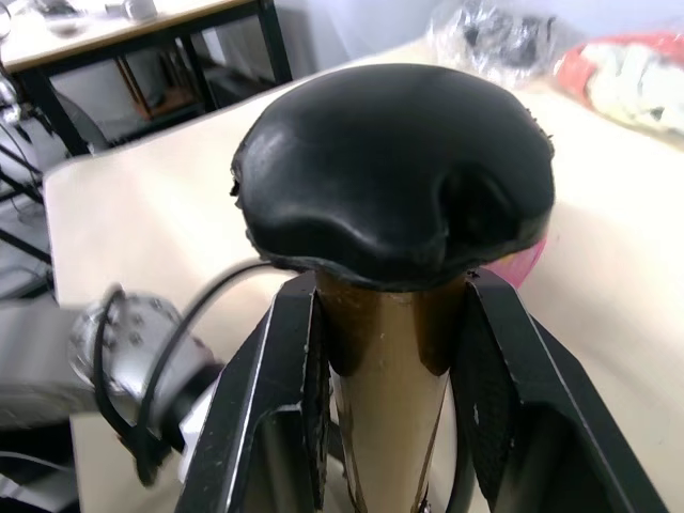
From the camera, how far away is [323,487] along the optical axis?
72 millimetres

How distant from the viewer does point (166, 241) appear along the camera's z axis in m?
0.433

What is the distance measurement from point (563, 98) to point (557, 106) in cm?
2.3

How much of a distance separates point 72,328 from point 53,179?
49.1 cm

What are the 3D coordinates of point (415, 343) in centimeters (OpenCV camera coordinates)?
(1.3, 1.6, 7.3)

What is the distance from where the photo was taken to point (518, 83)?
58.0 centimetres

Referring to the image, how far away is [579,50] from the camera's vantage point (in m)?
0.521

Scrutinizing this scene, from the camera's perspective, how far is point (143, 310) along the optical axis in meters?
0.231

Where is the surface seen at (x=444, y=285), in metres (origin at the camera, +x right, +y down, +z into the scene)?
(0.017, 0.005, 0.068)

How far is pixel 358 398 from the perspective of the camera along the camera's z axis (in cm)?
8.7

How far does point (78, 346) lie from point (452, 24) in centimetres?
70.1

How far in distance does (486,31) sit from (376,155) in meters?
0.683

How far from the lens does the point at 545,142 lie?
2.52 inches

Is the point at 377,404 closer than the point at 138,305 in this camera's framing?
Yes

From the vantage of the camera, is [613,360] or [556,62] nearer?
[613,360]

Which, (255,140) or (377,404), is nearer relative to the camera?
(255,140)

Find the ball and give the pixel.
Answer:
[531,261]

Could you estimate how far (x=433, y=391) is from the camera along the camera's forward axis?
8.7 centimetres
